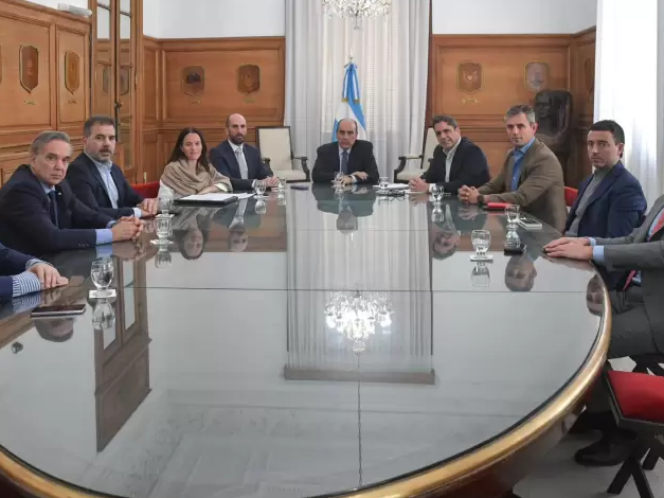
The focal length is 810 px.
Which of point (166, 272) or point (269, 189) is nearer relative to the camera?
point (166, 272)

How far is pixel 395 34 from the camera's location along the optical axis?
406 inches

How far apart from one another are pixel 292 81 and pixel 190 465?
959 cm

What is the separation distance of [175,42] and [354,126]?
4270mm

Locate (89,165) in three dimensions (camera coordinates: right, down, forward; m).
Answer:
(-1.41, -0.48, 4.67)

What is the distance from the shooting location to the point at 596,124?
4.05m

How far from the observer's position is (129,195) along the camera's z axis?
510 cm

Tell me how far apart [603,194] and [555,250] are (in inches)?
32.6

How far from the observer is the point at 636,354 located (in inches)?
116

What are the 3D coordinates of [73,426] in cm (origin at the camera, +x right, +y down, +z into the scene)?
(-47, 32, 144)

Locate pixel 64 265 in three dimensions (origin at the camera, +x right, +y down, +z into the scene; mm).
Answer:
(-1026, 63, 3068)

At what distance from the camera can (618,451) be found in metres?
3.04

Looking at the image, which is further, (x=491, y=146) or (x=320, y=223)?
(x=491, y=146)

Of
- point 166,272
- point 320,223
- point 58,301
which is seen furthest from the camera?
point 320,223

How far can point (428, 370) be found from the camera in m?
1.76

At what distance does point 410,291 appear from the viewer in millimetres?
2599

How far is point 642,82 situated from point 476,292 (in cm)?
625

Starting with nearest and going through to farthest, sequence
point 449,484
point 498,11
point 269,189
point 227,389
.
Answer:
1. point 449,484
2. point 227,389
3. point 269,189
4. point 498,11

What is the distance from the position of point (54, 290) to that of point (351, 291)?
0.96 metres

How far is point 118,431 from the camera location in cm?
143

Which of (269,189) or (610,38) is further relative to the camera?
(610,38)

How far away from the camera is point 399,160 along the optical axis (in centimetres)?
975

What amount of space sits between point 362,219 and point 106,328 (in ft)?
8.11
